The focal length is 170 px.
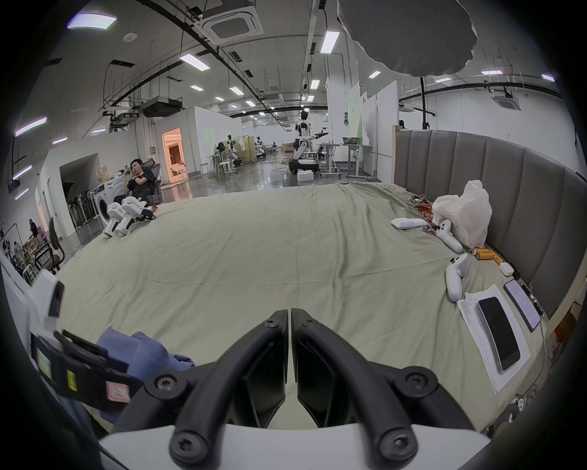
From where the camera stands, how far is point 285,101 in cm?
569.3

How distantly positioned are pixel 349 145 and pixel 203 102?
20.743 ft

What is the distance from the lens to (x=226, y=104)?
544.0 cm

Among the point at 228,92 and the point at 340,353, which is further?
the point at 228,92

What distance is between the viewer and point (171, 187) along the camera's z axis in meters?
4.925

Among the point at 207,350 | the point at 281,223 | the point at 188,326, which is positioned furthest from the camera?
the point at 281,223

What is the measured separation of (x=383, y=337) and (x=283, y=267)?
24.2cm

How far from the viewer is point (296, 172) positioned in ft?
12.733

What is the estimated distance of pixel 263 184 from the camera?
3.589 m

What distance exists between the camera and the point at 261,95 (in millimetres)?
5544

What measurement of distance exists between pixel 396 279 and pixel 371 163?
3.694 meters

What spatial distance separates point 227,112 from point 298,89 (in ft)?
9.940

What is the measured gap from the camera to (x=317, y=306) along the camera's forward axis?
10.84 inches

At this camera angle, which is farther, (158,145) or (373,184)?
(158,145)

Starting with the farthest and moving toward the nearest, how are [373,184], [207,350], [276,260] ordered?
[373,184], [276,260], [207,350]

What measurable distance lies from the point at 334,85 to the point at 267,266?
6.405 m

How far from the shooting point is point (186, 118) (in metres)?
4.843

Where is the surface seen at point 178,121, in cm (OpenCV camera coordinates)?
(-449.5, -447.0, 483.9)

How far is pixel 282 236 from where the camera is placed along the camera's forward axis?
491mm

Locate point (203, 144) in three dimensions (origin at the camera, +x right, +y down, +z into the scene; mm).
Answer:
(-3414, -3448, 5429)

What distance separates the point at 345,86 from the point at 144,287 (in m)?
6.617

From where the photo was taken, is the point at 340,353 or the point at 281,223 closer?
the point at 340,353

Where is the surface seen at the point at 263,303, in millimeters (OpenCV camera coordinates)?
(-52, 119, 288)
